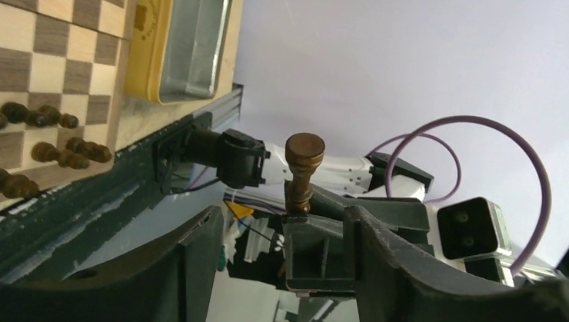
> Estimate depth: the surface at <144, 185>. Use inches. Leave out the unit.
19.7
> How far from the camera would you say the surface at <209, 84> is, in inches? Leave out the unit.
21.5
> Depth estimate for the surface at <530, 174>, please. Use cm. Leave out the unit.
77.1
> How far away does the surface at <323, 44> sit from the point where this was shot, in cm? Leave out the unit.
75.2
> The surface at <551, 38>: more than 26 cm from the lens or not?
Yes.
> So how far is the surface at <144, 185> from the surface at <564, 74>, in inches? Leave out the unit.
33.5
